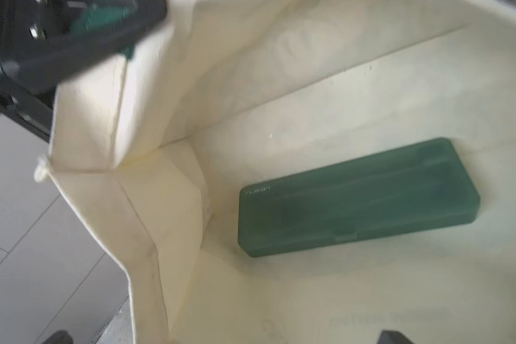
A person stands in front of the camera, facing it. Which of their hands, right or left, is nearer to the pencil case @ (359, 197)?
Answer: Left
With pixel columns counted from the left edge, is the centre column minus the green handle's column positive or negative?
Answer: Positive
Sorting the image centre and the pencil case @ (359, 197) by x ascending, which comes first, the object or the centre?
Answer: The centre
Would an arrow drawn from the gripper pointing toward the green handle aim to the left or right?
Answer: Left
